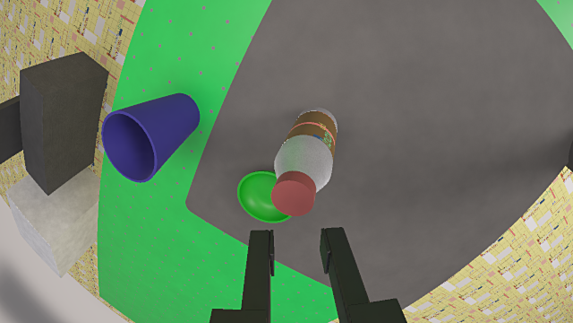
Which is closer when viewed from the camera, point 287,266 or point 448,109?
point 448,109

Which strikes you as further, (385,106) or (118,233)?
(118,233)

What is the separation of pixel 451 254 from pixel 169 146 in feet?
1.379

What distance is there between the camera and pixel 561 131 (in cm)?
21.7

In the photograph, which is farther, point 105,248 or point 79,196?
point 79,196

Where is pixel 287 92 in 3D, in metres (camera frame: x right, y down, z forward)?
(0.001, -0.076, 0.289)

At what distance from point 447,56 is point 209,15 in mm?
265

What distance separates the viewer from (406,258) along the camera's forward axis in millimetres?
364

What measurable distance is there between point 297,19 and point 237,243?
347 mm

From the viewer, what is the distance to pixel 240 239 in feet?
1.366

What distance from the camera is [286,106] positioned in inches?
11.68

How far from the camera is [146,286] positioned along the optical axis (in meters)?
0.617

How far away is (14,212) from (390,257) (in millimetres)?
2045

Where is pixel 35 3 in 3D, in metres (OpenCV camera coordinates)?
(-1.736, -1.092, 1.005)

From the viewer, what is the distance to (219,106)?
316 millimetres

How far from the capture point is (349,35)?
24.5 centimetres

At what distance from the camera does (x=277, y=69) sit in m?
0.279
